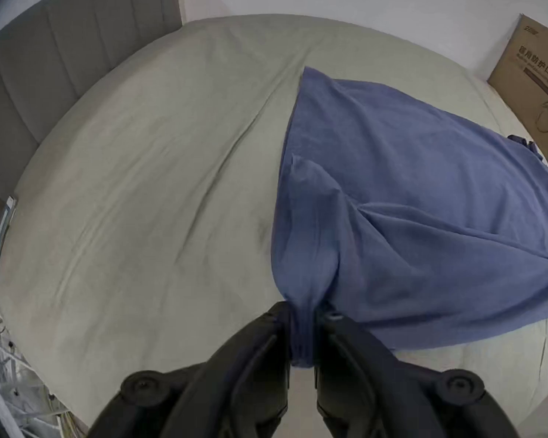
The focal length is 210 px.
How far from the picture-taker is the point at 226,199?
0.176m

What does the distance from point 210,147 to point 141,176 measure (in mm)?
81

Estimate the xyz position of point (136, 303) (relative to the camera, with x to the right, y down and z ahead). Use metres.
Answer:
(-0.111, 0.066, 0.138)

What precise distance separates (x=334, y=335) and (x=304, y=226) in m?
0.098

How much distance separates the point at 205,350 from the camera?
4.90 inches

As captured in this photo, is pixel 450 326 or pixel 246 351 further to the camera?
pixel 450 326

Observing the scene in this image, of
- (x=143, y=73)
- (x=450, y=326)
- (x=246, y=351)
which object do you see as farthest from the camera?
(x=143, y=73)

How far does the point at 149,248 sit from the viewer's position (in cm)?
15.8

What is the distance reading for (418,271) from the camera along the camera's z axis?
0.146 meters

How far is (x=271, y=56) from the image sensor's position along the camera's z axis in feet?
1.042

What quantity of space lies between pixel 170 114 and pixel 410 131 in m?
0.317

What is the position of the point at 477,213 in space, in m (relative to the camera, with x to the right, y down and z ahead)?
(0.236, -0.007, 0.167)

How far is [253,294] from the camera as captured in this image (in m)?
0.142

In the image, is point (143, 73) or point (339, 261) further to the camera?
point (143, 73)

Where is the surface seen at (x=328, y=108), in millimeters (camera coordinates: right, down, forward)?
(64, -137, 229)

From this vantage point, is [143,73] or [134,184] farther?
[143,73]

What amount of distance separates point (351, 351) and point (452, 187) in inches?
9.02

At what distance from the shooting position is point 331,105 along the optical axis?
0.233 m

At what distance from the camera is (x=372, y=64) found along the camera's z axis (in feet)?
1.057

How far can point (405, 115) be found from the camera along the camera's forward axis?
0.763 feet

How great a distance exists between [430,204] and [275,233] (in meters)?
0.157

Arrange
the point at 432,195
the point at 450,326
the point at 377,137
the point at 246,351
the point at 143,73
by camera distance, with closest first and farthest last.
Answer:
the point at 246,351 < the point at 450,326 < the point at 432,195 < the point at 377,137 < the point at 143,73

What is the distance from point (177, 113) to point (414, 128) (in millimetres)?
315
